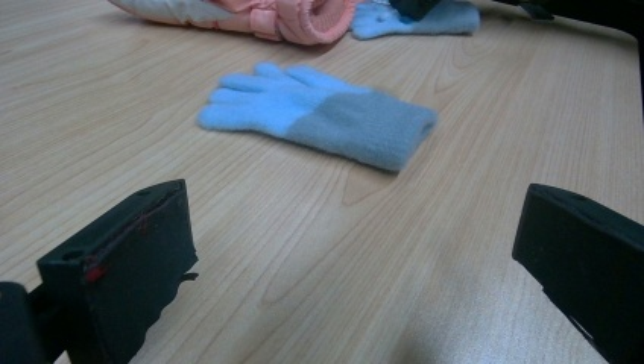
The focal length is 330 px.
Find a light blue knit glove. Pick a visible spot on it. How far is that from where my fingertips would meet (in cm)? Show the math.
Where the fingertips would meet: pixel (350, 204), depth ≈ 11.4 cm
Light blue knit glove: pixel (453, 18), depth ≈ 30.0 cm
Ahead = object depth - fingertip depth = 30.0 - 11.4 = 18.6 cm
Right of the fingertips ≈ 11.1 cm
Down from the fingertips ≈ -15.7 cm
Distance = √(ahead² + right² + down²) = √(18.6² + 11.1² + (-15.7)²) = 26.8 cm
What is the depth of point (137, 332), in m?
0.07
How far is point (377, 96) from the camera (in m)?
0.20
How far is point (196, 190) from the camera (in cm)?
16.0
